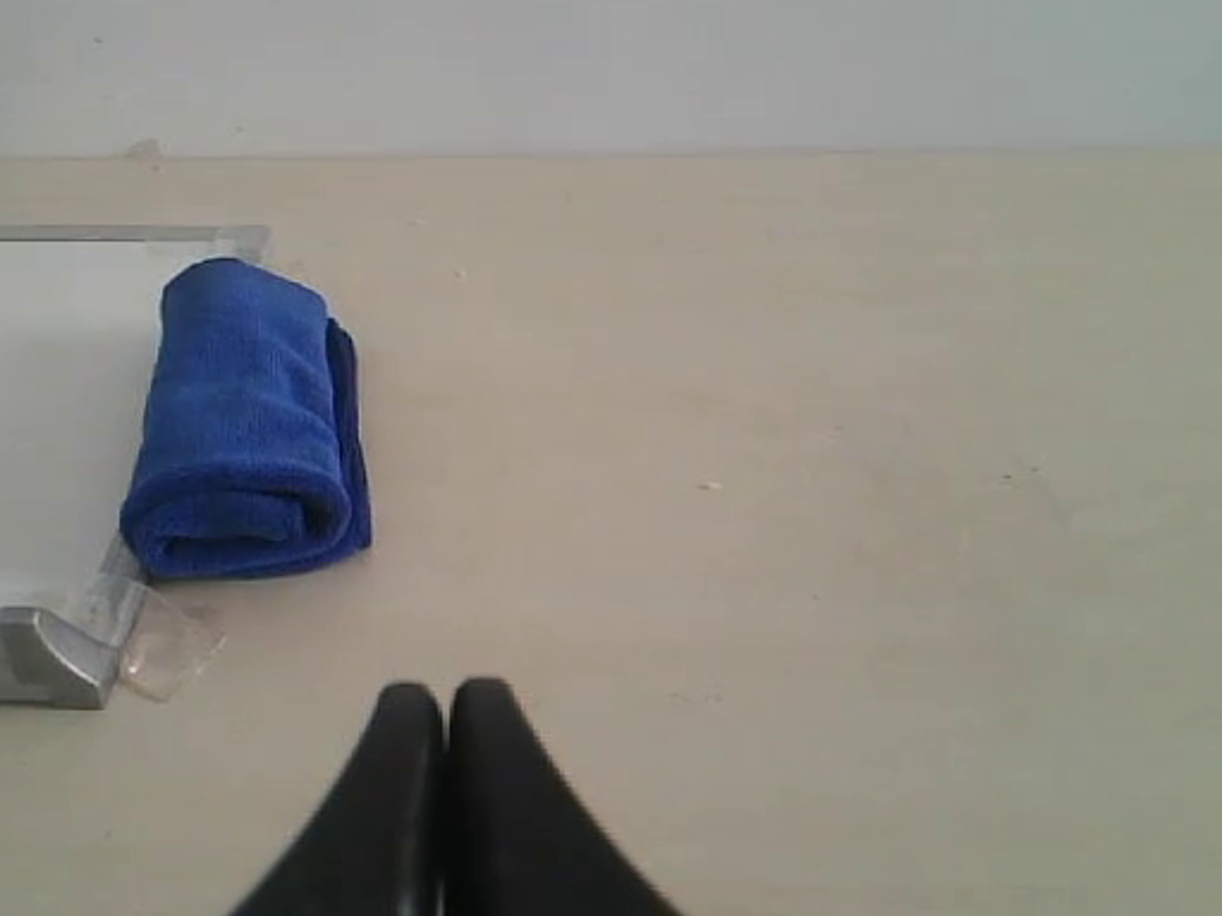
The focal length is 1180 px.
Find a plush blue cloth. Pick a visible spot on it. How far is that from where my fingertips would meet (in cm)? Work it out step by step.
Where the fingertips would meet: pixel (448, 764), depth ≈ 12.0 cm
Plush blue cloth: pixel (252, 469), depth ≈ 36.8 cm
Forward = object depth − fingertip depth = 36.8 − 12.0 = 24.8 cm
Right of the fingertips ≈ -6.2 cm
Down from the fingertips ≈ -2.6 cm
Total distance = √(forward² + right² + down²) = √(24.8² + (-6.2)² + (-2.6)²) = 25.7 cm
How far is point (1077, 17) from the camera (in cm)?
60.8
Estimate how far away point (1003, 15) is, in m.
0.609
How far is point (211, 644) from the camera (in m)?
0.368
